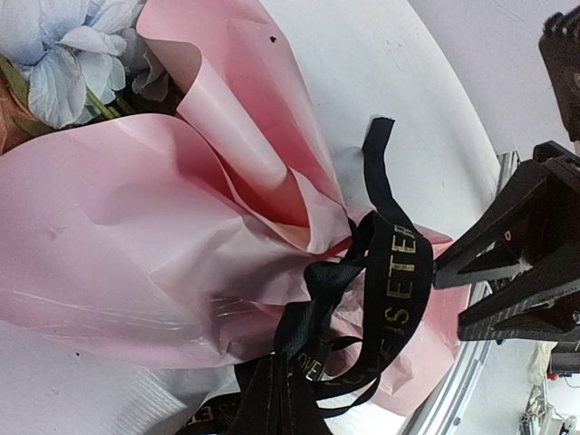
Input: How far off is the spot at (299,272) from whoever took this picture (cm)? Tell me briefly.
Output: Approximately 11.5 cm.
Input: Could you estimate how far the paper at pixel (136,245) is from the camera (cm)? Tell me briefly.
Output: About 8.3 cm from the camera.
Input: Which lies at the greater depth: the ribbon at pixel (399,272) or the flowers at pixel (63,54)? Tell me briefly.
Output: The ribbon, I'd say.
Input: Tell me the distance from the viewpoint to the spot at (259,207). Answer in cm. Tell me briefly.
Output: Roughly 11.3 cm from the viewpoint.
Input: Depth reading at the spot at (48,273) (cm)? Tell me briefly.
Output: Close to 7.2 cm.
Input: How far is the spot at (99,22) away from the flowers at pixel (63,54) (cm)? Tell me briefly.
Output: Approximately 1.8 cm.
